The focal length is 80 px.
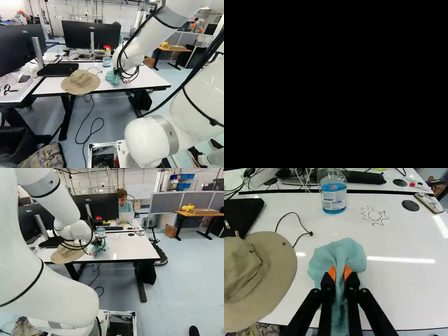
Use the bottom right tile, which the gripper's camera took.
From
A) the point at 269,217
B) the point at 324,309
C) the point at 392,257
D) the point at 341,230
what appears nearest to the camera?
the point at 324,309

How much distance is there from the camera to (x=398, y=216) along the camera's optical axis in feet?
1.278

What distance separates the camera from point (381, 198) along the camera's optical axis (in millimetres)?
446

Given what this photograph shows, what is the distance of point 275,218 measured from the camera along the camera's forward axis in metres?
0.386

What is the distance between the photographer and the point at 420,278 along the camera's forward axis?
26.5 cm

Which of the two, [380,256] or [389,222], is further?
[389,222]

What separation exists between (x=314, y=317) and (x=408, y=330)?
24.7cm

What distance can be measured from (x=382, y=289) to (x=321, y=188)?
0.407 meters

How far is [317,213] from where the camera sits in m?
0.400

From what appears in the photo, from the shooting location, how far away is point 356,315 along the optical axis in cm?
9.1

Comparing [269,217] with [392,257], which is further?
[269,217]

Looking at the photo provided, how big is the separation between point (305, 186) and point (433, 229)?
0.677 meters

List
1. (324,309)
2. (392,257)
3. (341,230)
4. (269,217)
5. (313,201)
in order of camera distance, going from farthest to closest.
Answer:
(313,201) → (269,217) → (341,230) → (392,257) → (324,309)

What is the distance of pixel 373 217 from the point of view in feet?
1.269

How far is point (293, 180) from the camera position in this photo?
489 mm

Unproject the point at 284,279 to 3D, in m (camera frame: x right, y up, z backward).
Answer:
(-0.169, -0.078, -0.259)

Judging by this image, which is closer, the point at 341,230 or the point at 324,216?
the point at 341,230

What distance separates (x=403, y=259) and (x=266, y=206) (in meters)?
0.675

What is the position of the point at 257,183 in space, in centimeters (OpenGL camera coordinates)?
(-48.3, 42.3, -46.6)

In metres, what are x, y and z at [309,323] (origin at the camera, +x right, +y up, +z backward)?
(-0.036, -0.085, -0.101)

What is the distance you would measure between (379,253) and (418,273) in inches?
5.40

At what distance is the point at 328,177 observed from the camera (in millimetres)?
282

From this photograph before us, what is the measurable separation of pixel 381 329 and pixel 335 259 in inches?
4.46
